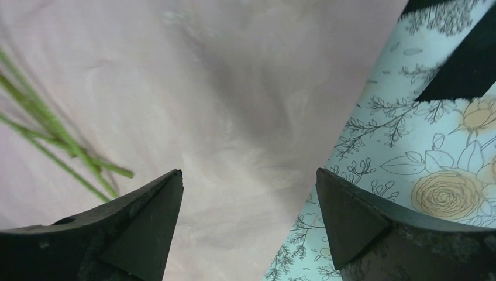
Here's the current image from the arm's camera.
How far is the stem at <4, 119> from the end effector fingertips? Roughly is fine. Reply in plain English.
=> Right now, the stem at <4, 119> is 275 mm from the gripper tips.
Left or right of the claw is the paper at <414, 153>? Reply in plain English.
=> The lateral correction needed for the paper at <414, 153> is to the right.
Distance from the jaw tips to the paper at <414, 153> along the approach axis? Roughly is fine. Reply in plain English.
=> For the fingertips to be even with the paper at <414, 153>, the arm must advance 15 mm.
